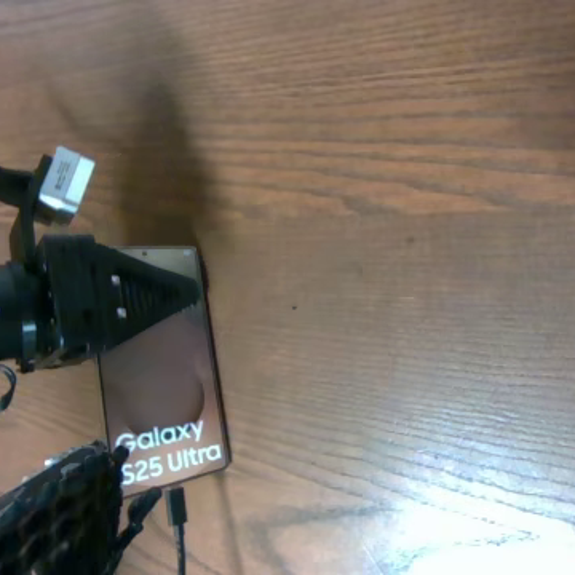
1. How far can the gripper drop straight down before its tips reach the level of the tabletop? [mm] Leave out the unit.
213
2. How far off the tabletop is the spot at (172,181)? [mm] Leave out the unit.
0
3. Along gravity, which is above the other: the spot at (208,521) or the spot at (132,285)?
spot at (132,285)
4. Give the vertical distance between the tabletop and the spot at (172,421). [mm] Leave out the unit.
27
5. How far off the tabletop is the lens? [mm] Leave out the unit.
301
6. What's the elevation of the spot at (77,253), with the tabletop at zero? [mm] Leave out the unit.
102
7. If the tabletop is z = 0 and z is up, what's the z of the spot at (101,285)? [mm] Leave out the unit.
90
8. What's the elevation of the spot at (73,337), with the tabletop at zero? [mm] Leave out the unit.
107
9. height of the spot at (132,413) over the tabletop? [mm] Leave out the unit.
46
